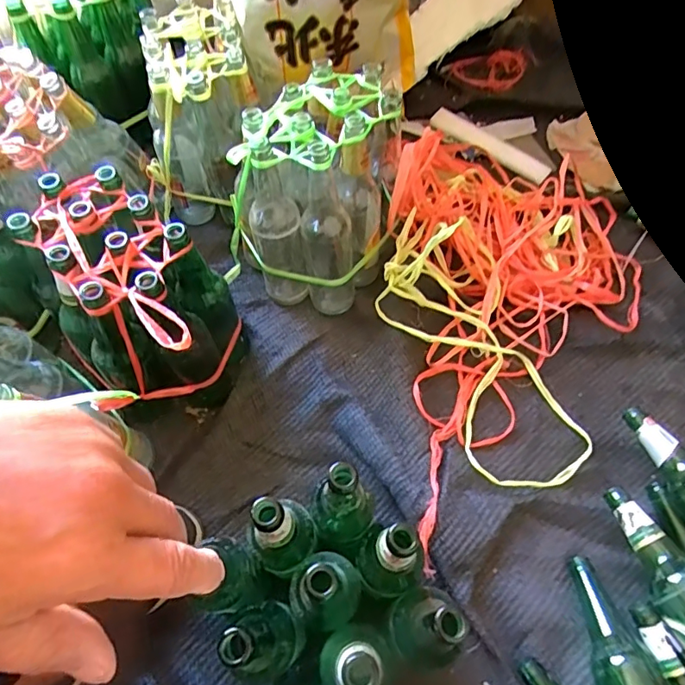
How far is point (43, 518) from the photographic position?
16.9cm

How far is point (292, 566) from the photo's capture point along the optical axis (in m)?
0.506

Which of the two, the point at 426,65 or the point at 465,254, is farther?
the point at 426,65

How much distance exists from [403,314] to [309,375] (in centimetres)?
16.6

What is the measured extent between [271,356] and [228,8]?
0.527 meters

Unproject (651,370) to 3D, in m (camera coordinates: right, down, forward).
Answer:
(0.452, 0.041, 0.743)

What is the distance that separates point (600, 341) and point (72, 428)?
743mm

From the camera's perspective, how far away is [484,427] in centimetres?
69.4

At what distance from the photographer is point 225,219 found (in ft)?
2.824

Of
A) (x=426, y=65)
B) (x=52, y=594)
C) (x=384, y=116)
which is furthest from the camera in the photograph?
(x=426, y=65)

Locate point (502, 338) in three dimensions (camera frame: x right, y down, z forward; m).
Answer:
(0.238, -0.006, 0.757)

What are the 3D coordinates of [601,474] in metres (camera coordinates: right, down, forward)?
(0.344, 0.175, 0.675)

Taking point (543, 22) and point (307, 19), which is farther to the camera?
point (543, 22)

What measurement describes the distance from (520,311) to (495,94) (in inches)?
21.31

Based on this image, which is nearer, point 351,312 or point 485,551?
point 485,551

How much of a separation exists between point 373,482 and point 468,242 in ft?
1.271

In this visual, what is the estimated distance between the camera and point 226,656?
0.374 meters

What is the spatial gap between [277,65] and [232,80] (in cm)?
20.6

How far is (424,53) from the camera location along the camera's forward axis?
105.9 centimetres

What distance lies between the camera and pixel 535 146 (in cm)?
99.4

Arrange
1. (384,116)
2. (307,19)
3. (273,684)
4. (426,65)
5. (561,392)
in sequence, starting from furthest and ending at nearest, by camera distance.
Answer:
1. (426,65)
2. (307,19)
3. (561,392)
4. (384,116)
5. (273,684)

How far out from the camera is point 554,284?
29.79 inches

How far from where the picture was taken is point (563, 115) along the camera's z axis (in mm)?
987
